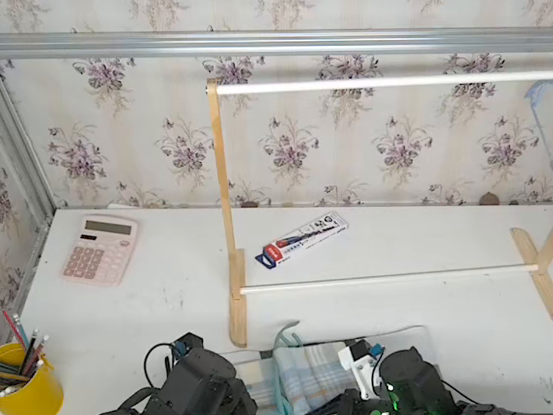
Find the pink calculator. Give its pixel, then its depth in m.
(99, 251), 1.131 m
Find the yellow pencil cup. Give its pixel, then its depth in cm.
(40, 404), 88.6 cm
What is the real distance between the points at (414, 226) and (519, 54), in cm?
38.2
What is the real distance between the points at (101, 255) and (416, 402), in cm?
71.3
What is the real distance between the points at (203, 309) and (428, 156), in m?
0.56
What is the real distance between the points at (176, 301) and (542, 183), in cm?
82.1
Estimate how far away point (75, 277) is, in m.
1.10
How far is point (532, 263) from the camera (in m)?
1.12
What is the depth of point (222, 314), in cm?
106.1
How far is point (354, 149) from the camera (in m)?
1.17
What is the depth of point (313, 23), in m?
0.98
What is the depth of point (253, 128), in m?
1.13
